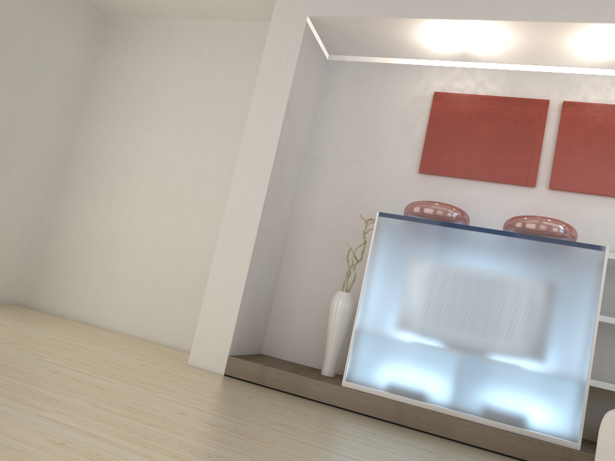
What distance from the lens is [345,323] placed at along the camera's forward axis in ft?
14.8

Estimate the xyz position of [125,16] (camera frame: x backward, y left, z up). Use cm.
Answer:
(-638, 218, 256)

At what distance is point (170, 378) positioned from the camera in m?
3.78

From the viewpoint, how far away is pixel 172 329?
213 inches

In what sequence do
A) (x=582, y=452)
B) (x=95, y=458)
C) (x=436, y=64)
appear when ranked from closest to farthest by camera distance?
1. (x=95, y=458)
2. (x=582, y=452)
3. (x=436, y=64)

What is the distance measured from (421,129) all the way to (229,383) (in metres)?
2.85

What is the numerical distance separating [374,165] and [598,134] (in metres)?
1.92

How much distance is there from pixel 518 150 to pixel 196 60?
357 cm

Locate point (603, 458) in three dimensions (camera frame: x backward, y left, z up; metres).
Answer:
(-2.31, -1.28, -0.99)

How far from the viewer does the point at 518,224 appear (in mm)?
4052

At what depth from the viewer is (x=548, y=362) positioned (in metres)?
3.70

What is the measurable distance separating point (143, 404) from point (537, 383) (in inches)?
103

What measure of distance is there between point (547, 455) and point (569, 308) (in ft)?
3.28

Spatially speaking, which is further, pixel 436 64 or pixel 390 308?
pixel 436 64

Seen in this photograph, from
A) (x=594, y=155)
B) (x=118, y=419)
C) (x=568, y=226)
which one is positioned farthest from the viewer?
(x=594, y=155)

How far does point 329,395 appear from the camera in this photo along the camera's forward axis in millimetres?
4083

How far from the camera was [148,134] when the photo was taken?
5.98m

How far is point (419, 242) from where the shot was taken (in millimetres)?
4128

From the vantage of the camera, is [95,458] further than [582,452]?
No

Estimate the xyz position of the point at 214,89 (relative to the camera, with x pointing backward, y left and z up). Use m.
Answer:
(-5.83, 1.02, 1.55)

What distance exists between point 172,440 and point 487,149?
3.64 m

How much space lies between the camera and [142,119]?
605 cm

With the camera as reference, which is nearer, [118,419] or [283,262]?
[118,419]
